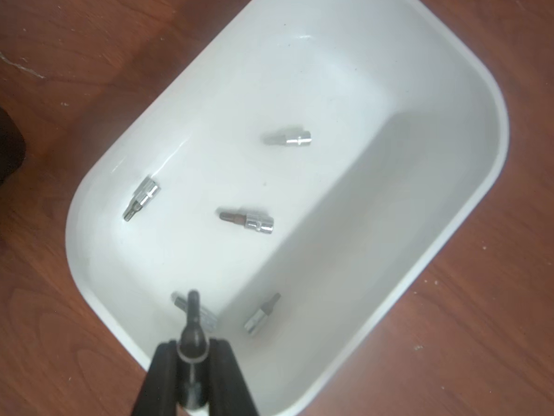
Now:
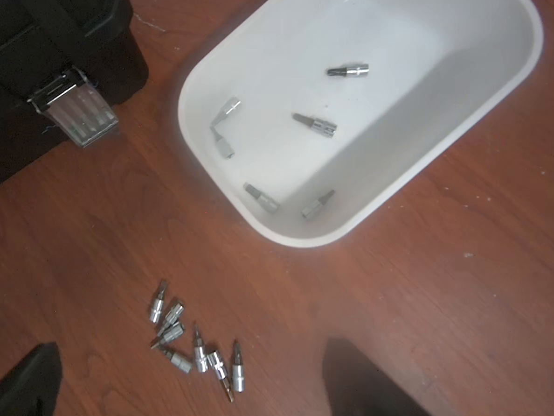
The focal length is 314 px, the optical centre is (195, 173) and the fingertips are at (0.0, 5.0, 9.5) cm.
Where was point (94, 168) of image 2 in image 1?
out of view
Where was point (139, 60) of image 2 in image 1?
[6, 130]
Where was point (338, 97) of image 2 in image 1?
[277, 173]
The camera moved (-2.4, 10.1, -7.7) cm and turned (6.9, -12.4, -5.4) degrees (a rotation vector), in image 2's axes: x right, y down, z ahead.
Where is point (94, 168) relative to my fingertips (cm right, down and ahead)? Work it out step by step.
Match in image 1: out of view, so can't triangulate
Depth ≈ 33.3 cm
Right of the camera = (x - centre x) × depth / focal length = (94 - 195) × 33.3 / 314 = -10.7 cm
Down from the camera = (y - centre y) × depth / focal length = (168 - 173) × 33.3 / 314 = -0.5 cm
From the fingertips = (right, down, depth) - fingertips = (-10.7, -0.5, 33.3) - (0.0, 5.0, 9.5) = (-10.7, -5.5, 23.8) cm
Between the fingers? no
